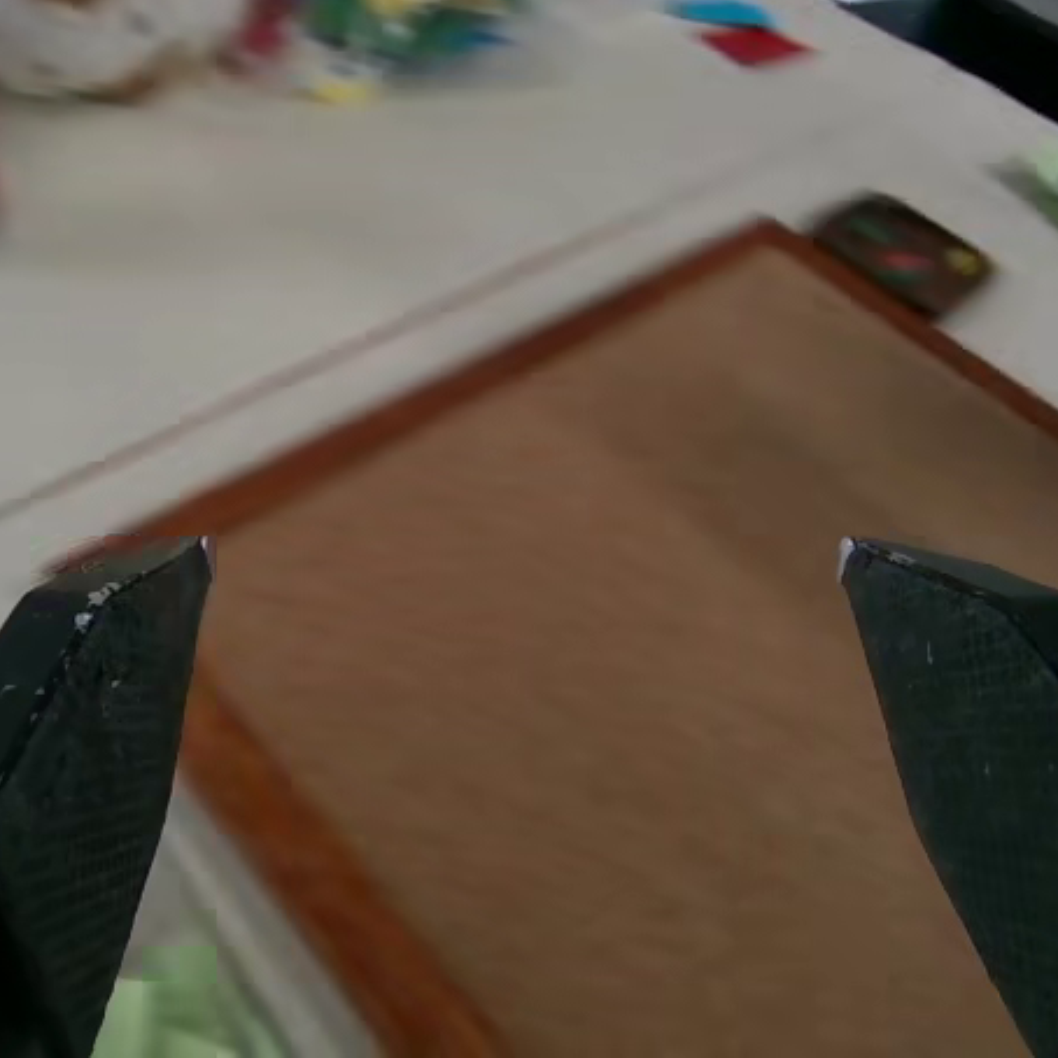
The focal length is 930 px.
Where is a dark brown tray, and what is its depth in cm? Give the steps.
Pixel: (896, 248)
Edge pixels: (833, 210), (970, 295)
Apparent size = √((970 - 833)² + (295 - 210)²) = 161 px
Physical size ≈ 8.1 cm
Depth = focal length · physical size / apparent size = 930 · 8.1 / 161 = 46.8 cm
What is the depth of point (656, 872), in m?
0.246
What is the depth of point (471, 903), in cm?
23.3
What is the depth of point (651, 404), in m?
0.364
